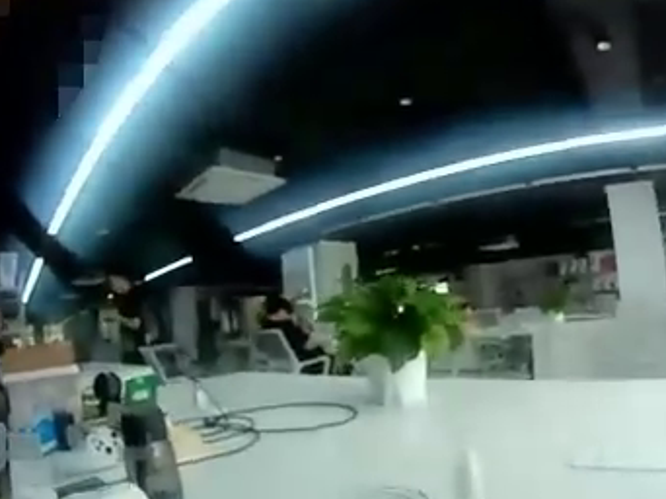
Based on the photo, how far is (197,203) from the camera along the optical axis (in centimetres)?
460.8

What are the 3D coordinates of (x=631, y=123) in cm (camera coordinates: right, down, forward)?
(271.0, -136.3, 305.6)

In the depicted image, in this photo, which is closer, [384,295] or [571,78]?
[384,295]

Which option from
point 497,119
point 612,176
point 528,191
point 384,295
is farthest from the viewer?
point 528,191

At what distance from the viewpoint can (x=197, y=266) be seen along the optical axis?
577.0 cm

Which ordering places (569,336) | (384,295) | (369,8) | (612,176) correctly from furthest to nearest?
(612,176)
(369,8)
(569,336)
(384,295)

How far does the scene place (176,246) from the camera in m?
5.579

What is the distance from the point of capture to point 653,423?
501mm

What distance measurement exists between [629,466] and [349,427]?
571 millimetres

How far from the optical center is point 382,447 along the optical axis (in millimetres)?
647

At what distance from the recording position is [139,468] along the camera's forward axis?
410 millimetres

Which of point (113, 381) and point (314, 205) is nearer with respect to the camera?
point (113, 381)

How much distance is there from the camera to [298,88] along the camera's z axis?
302.9cm

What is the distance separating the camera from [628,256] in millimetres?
4234

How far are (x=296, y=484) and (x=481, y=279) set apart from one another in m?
5.042

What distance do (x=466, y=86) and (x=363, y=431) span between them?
2.929 metres

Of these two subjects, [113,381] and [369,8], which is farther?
[369,8]

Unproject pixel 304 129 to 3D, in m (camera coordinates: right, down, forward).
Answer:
(-0.271, -1.071, 3.581)

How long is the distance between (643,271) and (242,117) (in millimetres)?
4822

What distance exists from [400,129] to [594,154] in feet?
7.384

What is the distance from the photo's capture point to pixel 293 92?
10.080 feet

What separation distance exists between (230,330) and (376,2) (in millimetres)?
4477

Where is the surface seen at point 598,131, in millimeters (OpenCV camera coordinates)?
(2427, -1257, 3247)
